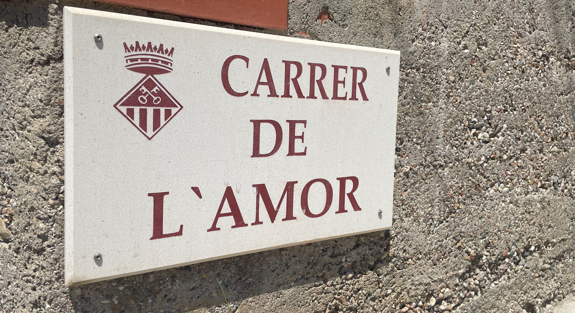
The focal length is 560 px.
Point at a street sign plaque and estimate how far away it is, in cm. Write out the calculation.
Position in the image: (218, 143)
Edge pixels: (66, 149), (392, 133)
Span in the image = √((392 − 66)² + (149 − 133)²) = 326 px
Real span ≈ 44.0 cm
Distance = focal length × real span / span in the image = 560 × 44.0 / 326 = 75.6 cm
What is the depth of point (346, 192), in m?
0.871
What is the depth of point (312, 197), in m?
0.840
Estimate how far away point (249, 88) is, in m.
0.773
